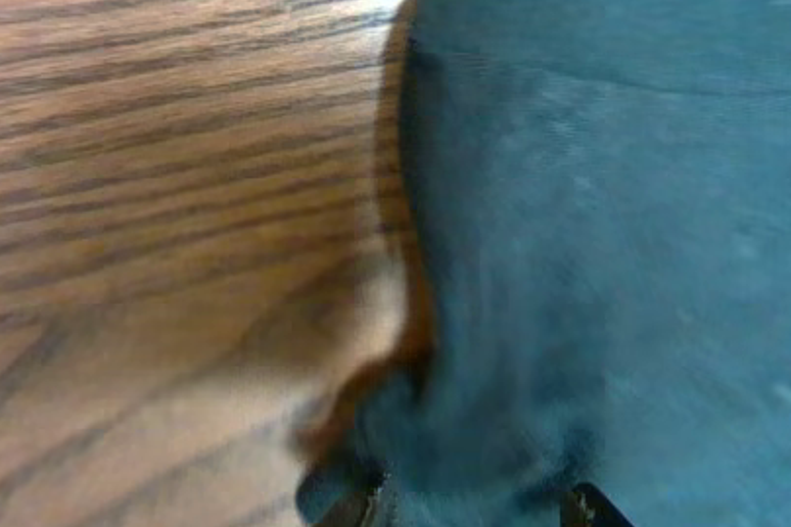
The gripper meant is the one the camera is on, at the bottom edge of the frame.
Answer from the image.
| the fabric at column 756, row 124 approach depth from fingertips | 5 centimetres |
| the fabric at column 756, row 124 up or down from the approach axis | Up |
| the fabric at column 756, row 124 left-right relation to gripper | Right |
